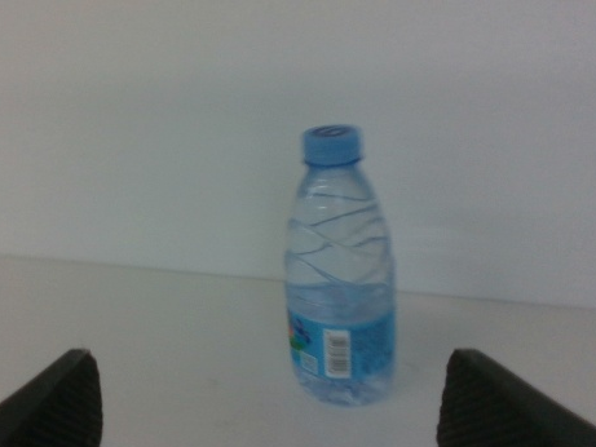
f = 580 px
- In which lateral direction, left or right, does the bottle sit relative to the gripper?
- Right.
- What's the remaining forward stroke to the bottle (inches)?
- 7.7 inches.
